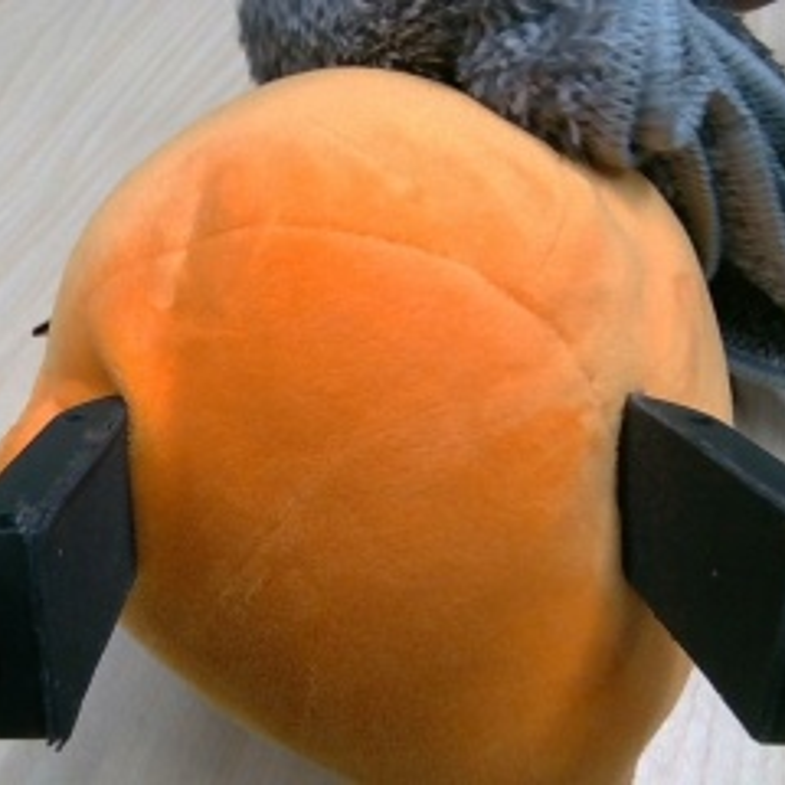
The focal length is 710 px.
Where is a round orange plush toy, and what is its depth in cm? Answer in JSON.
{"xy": [377, 302], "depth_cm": 8.4}
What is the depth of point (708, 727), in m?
0.143
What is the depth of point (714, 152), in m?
0.135
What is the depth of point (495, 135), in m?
0.091
